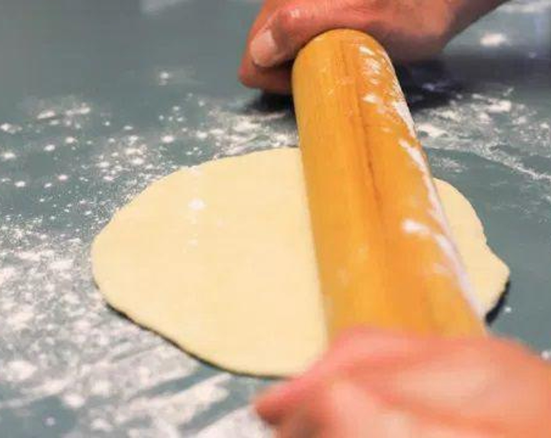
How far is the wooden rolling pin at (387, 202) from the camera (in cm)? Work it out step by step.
Edge pixels: (358, 30), (406, 332)
Physical size ≈ 10.4 cm
Apparent size = √((406 - 358)² + (332 - 30)²) = 306 px
Focal length ≈ 1490 px
Depth = focal length × physical size / apparent size = 1490 × 10.4 / 306 = 50.6 cm
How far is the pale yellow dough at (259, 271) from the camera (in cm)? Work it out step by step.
Edge pixels: (120, 311), (466, 198)
Physical size ≈ 13.4 cm
Apparent size = √((466 - 120)² + (311 - 198)²) = 364 px
Depth = focal length × physical size / apparent size = 1490 × 13.4 / 364 = 54.9 cm
